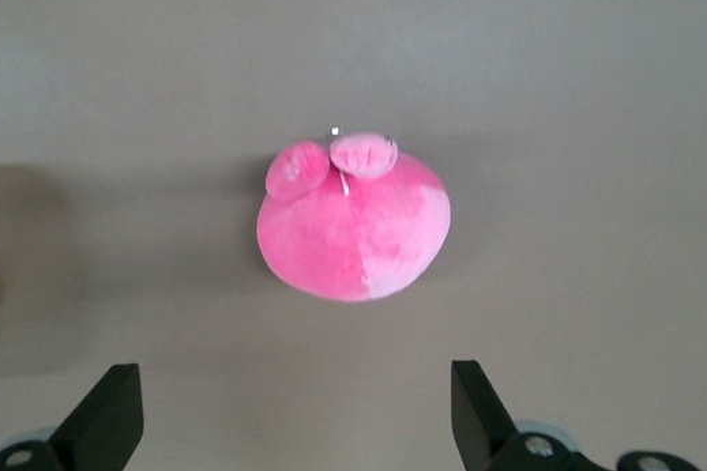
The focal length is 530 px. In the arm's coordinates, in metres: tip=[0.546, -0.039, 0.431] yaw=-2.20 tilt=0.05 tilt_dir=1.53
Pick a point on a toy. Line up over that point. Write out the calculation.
Toy: pixel (357, 219)
Spot straight below the gripper: (330, 201)
Offset right in the image ≈ 0.024 m
Offset up in the image ≈ -0.016 m
Image right, in the arm's axes = (cos(yaw), sin(yaw)) = (cos(-2.20), sin(-2.20)) = (-0.589, -0.808)
Image up, in the arm's axes = (-sin(yaw), cos(yaw)) = (0.808, -0.589)
Move = offset right * image right + offset up * image up = 0.024 * (-0.589, -0.808) + (-0.016) * (0.808, -0.589) = (-0.027, -0.010) m
Target = tip + move = (0.546, -0.039) + (-0.027, -0.010) = (0.519, -0.049) m
Length of the move = sqrt((-0.027)^2 + (-0.010)^2) = 0.029 m
Already lined up (within 0.02 m)? 0.029 >= 0.02, so no
